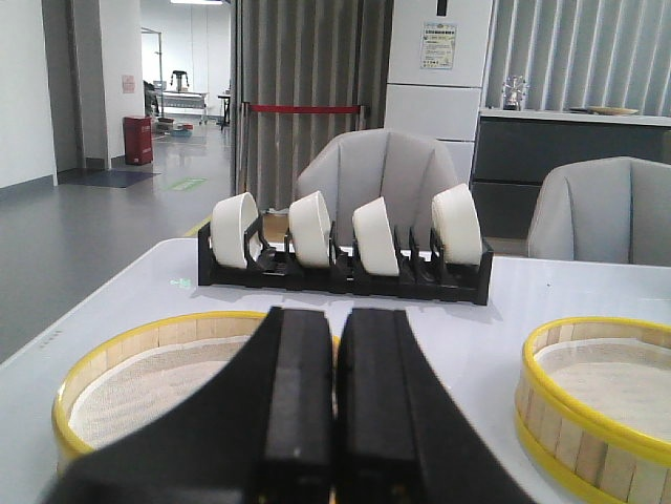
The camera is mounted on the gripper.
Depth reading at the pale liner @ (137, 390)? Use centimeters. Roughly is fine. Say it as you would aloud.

Forty-three centimetres

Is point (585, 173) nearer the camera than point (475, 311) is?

No

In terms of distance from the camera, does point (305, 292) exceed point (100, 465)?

Yes

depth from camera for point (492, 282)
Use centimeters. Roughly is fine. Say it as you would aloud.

Seventy-nine centimetres

